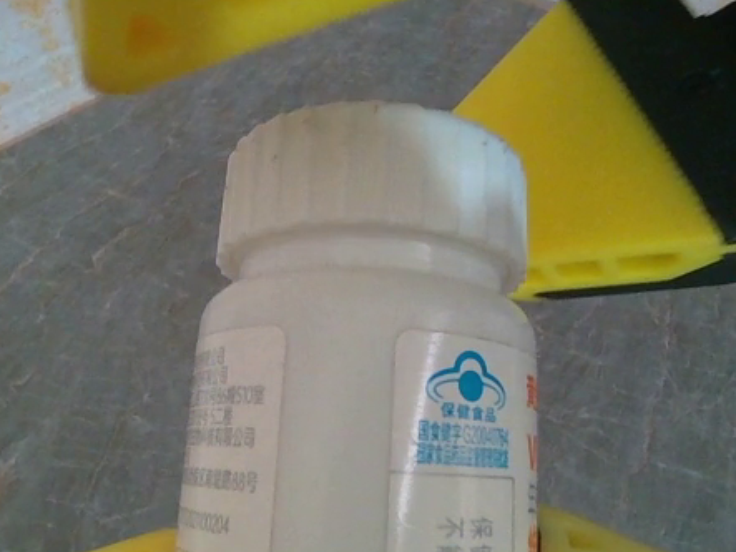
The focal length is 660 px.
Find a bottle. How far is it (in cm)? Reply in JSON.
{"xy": [354, 459], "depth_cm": 6.3}
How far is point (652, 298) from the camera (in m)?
0.38
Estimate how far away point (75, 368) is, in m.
0.35
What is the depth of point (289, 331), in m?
0.07
